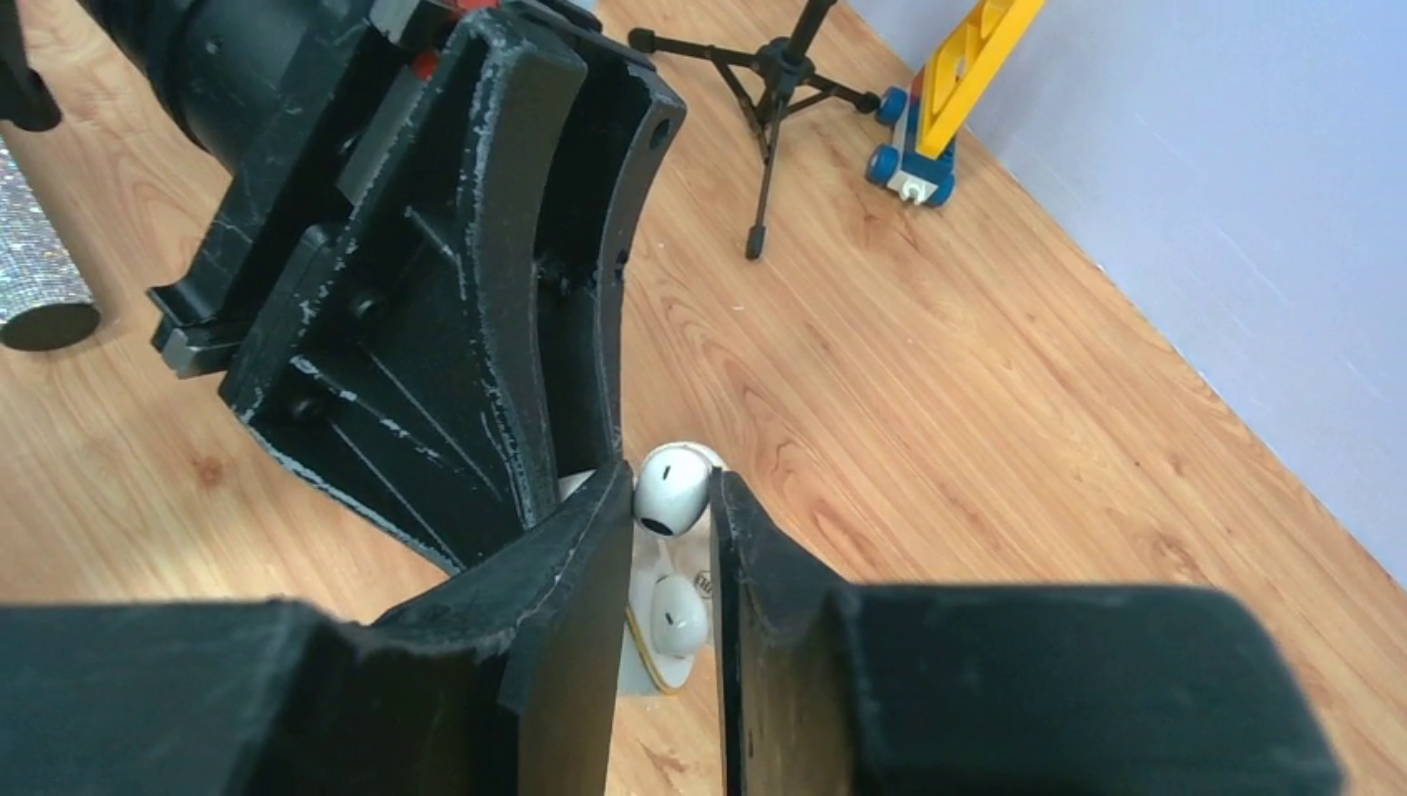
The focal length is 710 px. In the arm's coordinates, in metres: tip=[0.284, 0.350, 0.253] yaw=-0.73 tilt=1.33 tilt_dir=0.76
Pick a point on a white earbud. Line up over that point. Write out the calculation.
White earbud: pixel (676, 606)
Spot straight below the gripper: (667, 480)
Error right in the image ≈ 0.004 m
Error up in the image ≈ -0.024 m
Image right, in the arm's axes = (cos(yaw), sin(yaw)) = (cos(-0.73), sin(-0.73)) = (0.745, -0.667)
Image up, in the arm's axes = (-sin(yaw), cos(yaw)) = (0.667, 0.745)
Move = error right × image right + error up × image up = 0.004 × (0.745, -0.667) + (-0.024) × (0.667, 0.745) = (-0.013, -0.021) m
Target = tip + move = (0.284, 0.350) + (-0.013, -0.021) = (0.271, 0.329) m
Length of the move = √((-0.013)² + (-0.021)²) = 0.025 m
Lined up already (within 0.02 m)? 0.025 ≥ 0.02, so no
